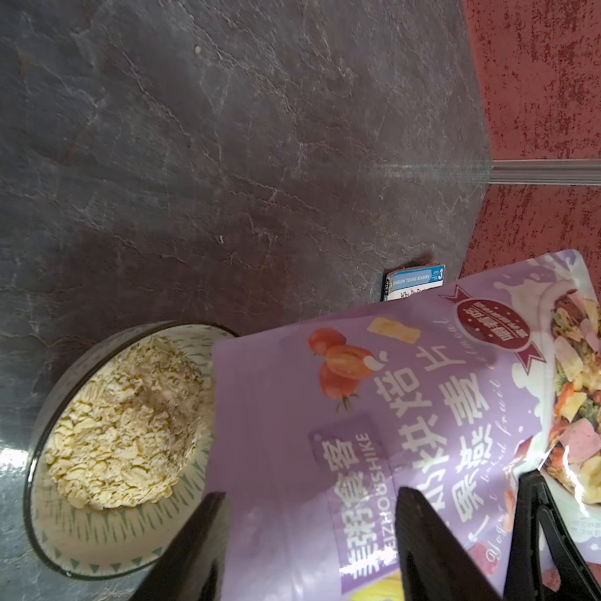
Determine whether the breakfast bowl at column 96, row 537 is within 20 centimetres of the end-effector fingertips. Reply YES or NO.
YES
